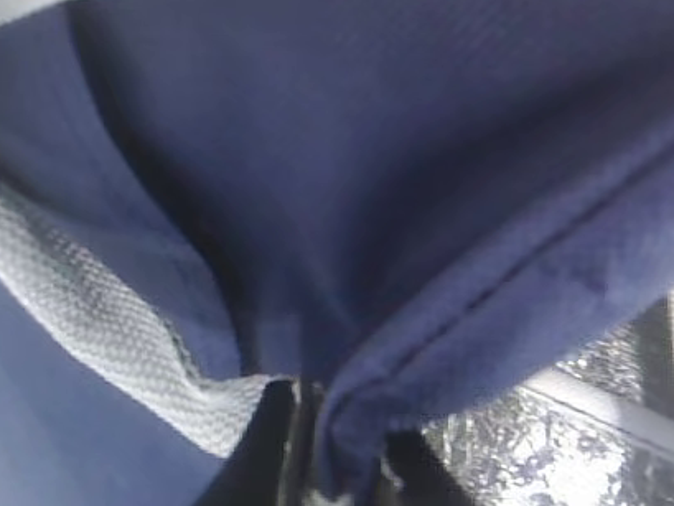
* **depth reading for point 381,491:** 0.09 meters
* **depth reading for point 239,472:** 0.09 meters
* **point 386,417 z-depth:** 0.10 meters
